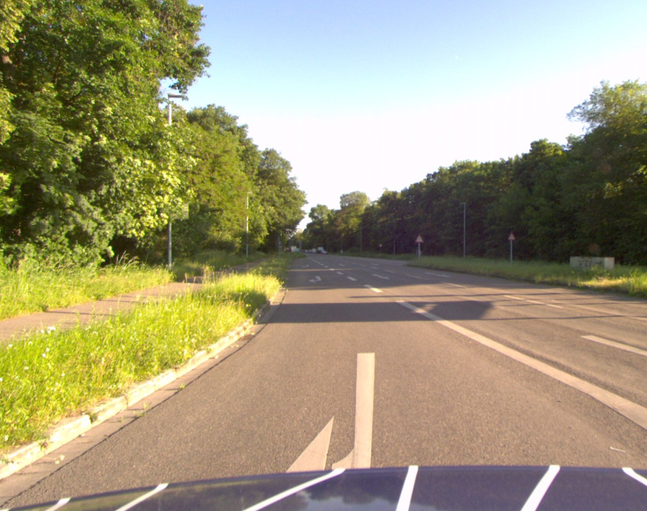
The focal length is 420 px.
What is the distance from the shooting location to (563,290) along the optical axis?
1421cm

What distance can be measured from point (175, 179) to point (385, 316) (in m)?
12.2

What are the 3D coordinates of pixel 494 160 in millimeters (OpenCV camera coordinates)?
(29699, -16335, 66893)

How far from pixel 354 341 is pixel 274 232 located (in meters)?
76.4

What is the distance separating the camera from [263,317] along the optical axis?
37.4ft

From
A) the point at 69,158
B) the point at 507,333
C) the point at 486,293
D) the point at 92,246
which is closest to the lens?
the point at 507,333

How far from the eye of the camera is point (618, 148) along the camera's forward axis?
29986 mm

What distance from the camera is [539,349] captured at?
249 inches

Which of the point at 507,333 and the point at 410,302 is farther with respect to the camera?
the point at 410,302

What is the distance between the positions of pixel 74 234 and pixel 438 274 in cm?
1789

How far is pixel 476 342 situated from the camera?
23.3 ft

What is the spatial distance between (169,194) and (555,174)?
42992 millimetres

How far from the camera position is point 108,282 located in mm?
16184

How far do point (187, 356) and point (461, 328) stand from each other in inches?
202

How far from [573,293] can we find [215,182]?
4310 cm

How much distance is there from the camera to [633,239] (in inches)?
1139

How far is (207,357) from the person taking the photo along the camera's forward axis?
7.02m

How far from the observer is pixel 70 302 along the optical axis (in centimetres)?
1222

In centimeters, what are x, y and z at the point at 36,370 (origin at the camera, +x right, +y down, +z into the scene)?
(-282, 119, 507)

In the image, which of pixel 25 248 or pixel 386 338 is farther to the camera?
pixel 25 248

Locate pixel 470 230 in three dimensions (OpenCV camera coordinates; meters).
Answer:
(23.46, -3.98, 62.05)

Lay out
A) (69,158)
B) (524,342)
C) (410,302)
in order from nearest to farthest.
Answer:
(524,342), (410,302), (69,158)

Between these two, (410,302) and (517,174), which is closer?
(410,302)
